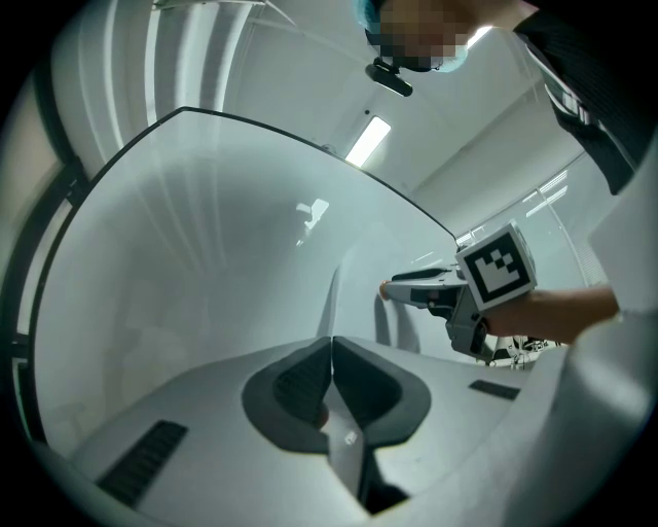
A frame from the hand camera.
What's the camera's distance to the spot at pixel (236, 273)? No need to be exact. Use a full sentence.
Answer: From the viewpoint of this photo, the spot at pixel (236, 273) is 16 cm away.
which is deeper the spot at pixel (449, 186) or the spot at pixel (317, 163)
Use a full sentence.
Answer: Between the spot at pixel (449, 186) and the spot at pixel (317, 163), the object deeper in the scene is the spot at pixel (449, 186).
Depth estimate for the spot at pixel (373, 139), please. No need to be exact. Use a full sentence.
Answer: The distance from the camera to the spot at pixel (373, 139) comes out to 119 cm.
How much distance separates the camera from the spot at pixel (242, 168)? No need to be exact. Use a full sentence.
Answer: The image puts the spot at pixel (242, 168) at a depth of 21 cm.
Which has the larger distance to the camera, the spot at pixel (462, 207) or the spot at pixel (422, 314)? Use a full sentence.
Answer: Given the spot at pixel (462, 207) and the spot at pixel (422, 314), the farther one from the lens is the spot at pixel (462, 207).
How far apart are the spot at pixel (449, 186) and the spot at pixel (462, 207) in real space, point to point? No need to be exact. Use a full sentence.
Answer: The distance of the spot at pixel (449, 186) from the spot at pixel (462, 207) is about 40 cm.
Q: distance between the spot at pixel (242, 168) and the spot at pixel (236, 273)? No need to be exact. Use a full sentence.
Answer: As the crow flies, the spot at pixel (242, 168) to the spot at pixel (236, 273) is 18 cm.
